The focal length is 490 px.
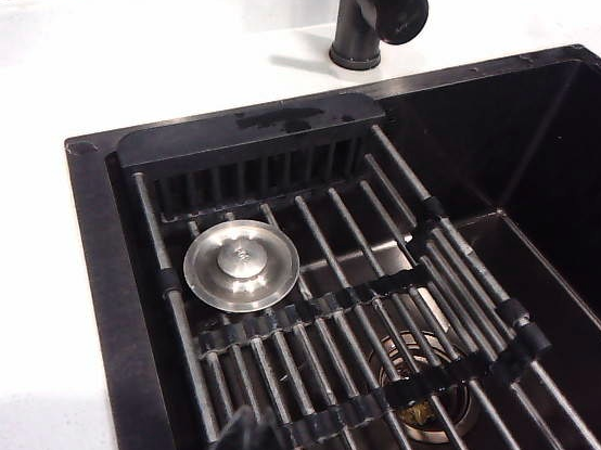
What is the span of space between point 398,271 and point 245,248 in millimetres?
123

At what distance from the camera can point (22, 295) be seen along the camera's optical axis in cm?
27.6

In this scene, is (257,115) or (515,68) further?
(515,68)

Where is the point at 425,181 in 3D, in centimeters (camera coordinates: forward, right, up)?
(52.9, 13.5, 4.7)

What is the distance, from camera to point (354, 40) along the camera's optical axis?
437 millimetres

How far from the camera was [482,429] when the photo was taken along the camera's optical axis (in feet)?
1.47

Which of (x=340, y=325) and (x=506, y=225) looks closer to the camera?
(x=340, y=325)

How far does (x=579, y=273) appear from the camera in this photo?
21.10 inches

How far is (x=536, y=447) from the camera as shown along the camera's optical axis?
0.43 metres

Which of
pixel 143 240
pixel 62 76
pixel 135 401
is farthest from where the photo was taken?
pixel 62 76

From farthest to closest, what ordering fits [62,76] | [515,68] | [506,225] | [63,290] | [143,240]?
[506,225], [515,68], [62,76], [143,240], [63,290]

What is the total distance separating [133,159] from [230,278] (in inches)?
4.27

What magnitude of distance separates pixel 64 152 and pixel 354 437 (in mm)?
330

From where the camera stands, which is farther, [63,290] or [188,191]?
[188,191]

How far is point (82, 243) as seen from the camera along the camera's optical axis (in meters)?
0.30

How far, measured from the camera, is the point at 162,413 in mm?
236

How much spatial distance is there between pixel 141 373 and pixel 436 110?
0.34 metres

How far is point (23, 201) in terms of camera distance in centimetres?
32.4

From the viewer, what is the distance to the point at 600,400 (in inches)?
18.34

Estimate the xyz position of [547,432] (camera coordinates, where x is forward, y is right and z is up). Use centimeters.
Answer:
(29.9, 15.0, -12.6)

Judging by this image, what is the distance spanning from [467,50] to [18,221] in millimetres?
429

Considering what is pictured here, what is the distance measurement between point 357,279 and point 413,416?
160mm

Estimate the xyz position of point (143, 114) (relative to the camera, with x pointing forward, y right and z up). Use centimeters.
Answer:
(39.5, -12.5, 8.8)
